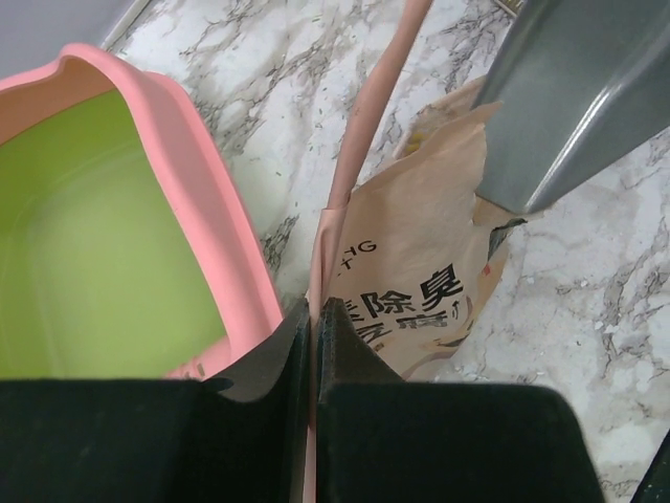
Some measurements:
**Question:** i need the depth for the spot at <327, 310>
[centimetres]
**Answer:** Roughly 12.8 cm

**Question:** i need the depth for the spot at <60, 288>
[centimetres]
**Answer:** Roughly 44.0 cm

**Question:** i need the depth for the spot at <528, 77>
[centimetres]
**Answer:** Roughly 17.4 cm

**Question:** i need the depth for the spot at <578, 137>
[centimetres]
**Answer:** Roughly 17.5 cm

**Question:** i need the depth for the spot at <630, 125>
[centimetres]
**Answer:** Roughly 16.7 cm

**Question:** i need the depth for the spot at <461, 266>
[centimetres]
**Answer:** Roughly 18.9 cm

